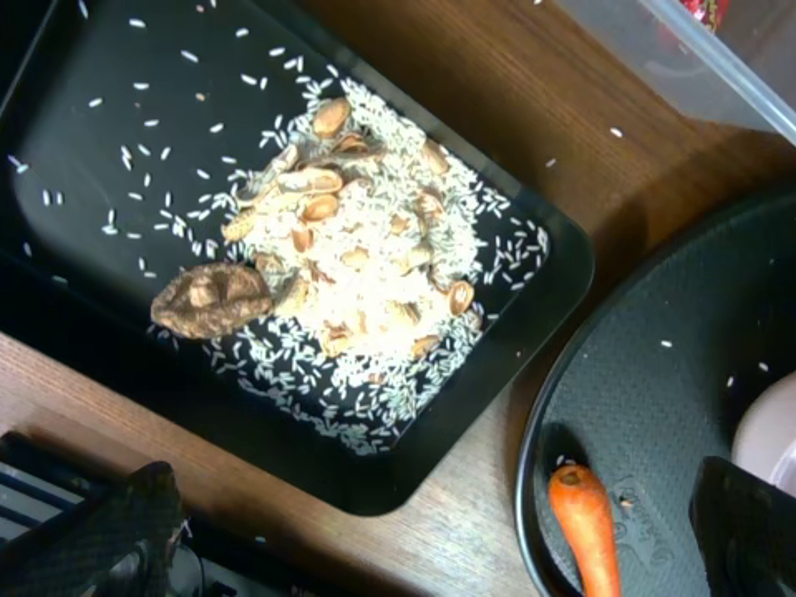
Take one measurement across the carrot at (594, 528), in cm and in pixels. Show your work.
Real size: about 2.9 cm
Opposite edges: (568, 540), (612, 522)
Size in the image = sqrt((612 - 568)^2 + (540 - 522)^2) = 48 px
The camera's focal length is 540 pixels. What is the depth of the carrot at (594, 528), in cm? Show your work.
Depth = focal length * real size / size in the image = 540 * 2.9 / 48 = 32.6 cm
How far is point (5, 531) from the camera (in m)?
0.293
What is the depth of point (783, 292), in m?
0.304
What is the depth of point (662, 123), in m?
0.270
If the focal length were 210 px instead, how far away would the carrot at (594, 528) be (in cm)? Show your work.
Depth = focal length * real size / size in the image = 210 * 2.9 / 48 = 12.7 cm
